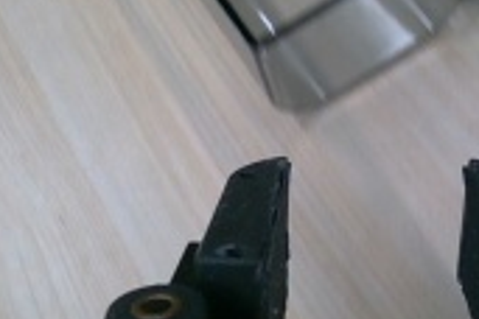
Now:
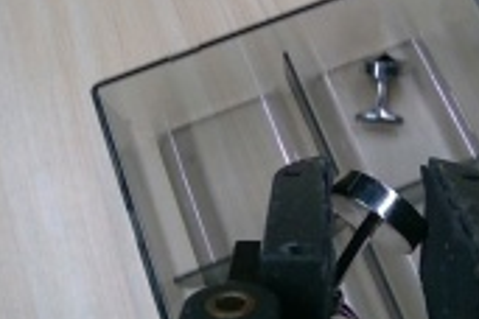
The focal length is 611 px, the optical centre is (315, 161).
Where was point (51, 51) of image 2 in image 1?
out of view
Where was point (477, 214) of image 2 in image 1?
on the gripper
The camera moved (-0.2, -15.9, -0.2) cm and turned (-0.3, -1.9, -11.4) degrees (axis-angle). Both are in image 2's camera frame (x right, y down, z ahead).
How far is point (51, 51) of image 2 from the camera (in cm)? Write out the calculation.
Same point in image 1: out of view, so can't triangulate
Depth ≈ 24.4 cm
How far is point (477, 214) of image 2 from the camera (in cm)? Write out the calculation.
Same point in image 1: it moves with the camera, so can't triangulate
Depth ≈ 8.1 cm
